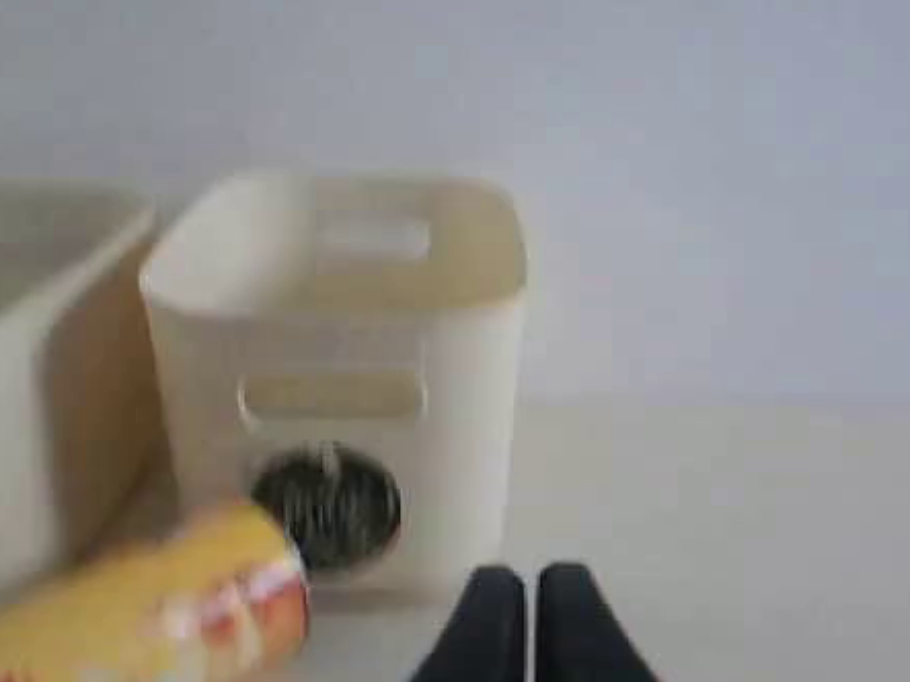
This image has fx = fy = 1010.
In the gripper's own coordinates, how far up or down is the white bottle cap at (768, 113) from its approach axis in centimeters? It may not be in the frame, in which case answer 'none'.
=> none
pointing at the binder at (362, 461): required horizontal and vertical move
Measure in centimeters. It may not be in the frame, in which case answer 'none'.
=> none
